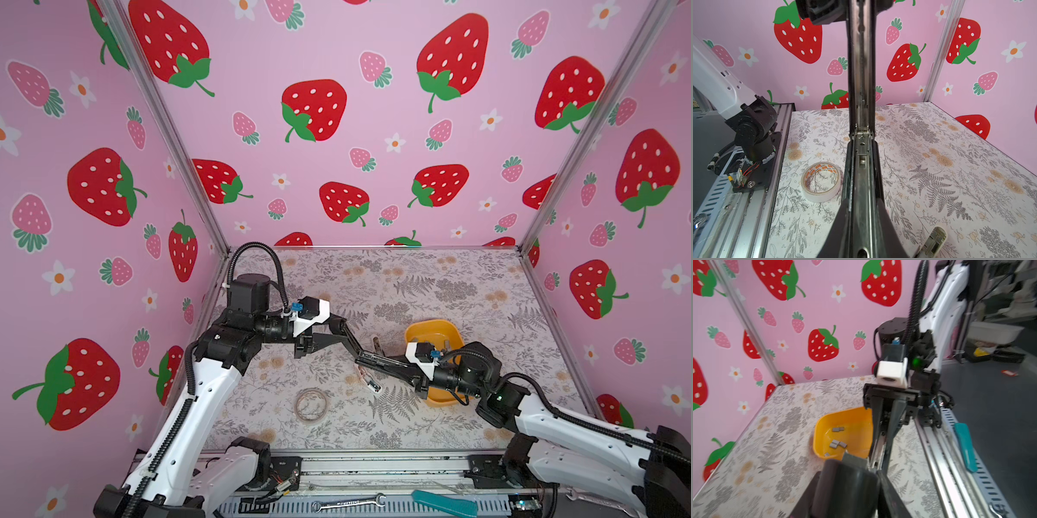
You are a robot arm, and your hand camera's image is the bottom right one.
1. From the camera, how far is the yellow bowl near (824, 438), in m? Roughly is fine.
0.50 metres
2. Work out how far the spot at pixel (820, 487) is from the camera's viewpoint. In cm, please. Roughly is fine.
6 centimetres
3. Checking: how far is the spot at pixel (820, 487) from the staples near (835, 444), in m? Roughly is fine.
0.44 metres
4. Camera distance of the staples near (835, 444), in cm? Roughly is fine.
48 centimetres
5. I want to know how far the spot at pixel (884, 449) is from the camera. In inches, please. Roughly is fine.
9 inches
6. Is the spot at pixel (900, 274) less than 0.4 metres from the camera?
nope
